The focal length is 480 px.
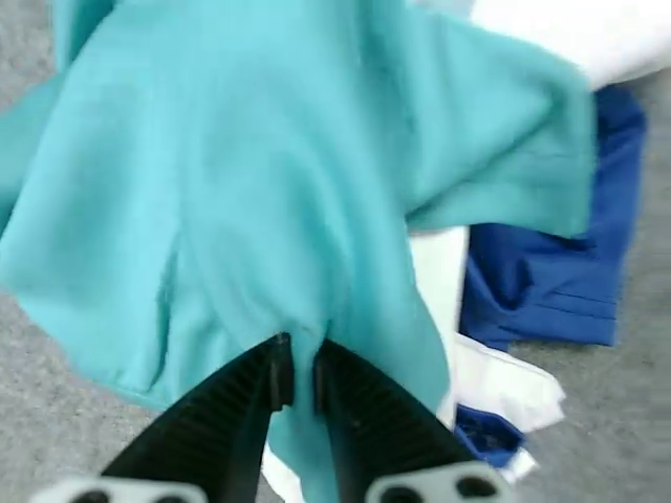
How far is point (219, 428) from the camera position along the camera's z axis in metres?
0.09

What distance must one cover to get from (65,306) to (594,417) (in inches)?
8.21

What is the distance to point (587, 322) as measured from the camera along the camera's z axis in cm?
17.9

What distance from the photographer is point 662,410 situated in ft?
0.66

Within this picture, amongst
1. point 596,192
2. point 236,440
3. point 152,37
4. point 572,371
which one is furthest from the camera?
point 572,371

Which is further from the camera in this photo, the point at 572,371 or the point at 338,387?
the point at 572,371

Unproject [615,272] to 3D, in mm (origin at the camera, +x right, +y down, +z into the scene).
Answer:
(109, 10, 178)

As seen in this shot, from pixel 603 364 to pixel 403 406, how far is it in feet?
0.47

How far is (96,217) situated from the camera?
0.456 ft

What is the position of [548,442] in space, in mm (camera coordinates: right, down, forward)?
(97, 85, 206)

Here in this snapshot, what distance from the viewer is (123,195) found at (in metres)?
0.14

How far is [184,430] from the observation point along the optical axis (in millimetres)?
88

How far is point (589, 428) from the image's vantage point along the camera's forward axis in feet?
0.67

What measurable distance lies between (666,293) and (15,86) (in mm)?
261

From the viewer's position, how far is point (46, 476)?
0.722 ft

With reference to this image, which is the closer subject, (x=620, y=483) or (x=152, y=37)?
(x=152, y=37)

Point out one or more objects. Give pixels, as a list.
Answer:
- teal shirt [263, 157]
